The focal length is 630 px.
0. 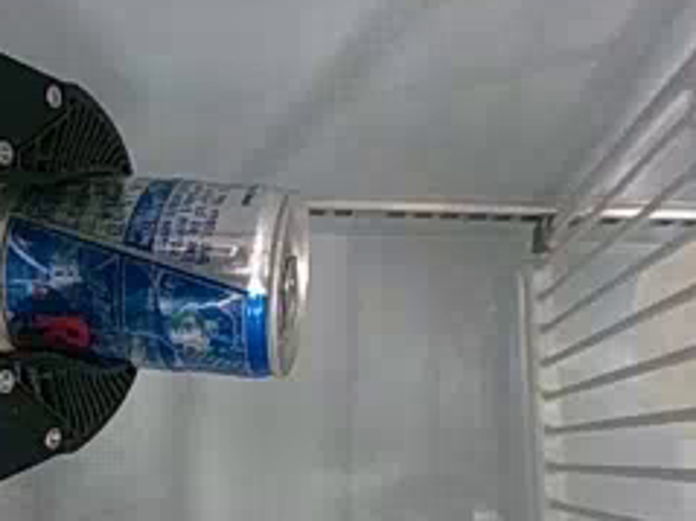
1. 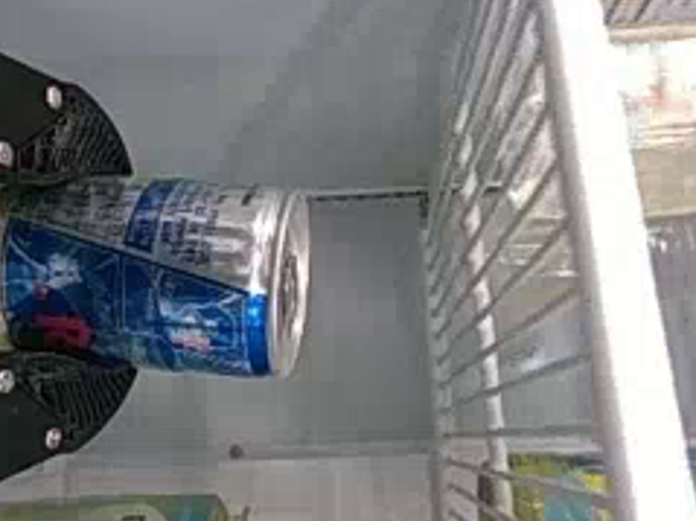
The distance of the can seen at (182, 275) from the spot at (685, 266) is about 28.0 centimeters.
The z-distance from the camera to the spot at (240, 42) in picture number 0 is 20.3 centimeters.
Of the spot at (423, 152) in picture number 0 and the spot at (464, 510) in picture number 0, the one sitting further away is the spot at (464, 510) in picture number 0.
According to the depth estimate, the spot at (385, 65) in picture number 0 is 21.5 centimeters from the camera.
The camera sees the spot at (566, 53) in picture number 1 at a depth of 14.8 centimeters.
